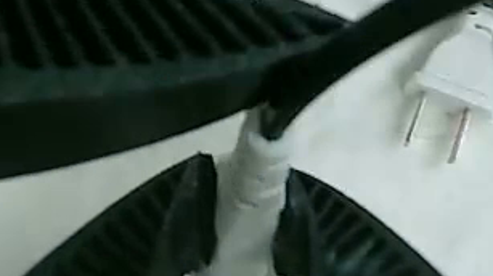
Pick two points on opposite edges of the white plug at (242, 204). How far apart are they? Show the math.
Real size ≈ 1.1 cm
Opposite edges: (218, 200), (279, 212)
Size in the image = √((279 - 218)² + (212 - 200)²) = 62 px
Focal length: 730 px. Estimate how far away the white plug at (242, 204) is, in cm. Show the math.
Depth = focal length · real size / size in the image = 730 · 1.1 / 62 = 13.0 cm
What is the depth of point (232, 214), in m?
0.12
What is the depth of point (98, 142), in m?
0.08
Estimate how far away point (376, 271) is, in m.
0.10
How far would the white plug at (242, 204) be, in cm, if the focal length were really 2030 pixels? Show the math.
Depth = focal length · real size / size in the image = 2030 · 1.1 / 62 = 36.0 cm
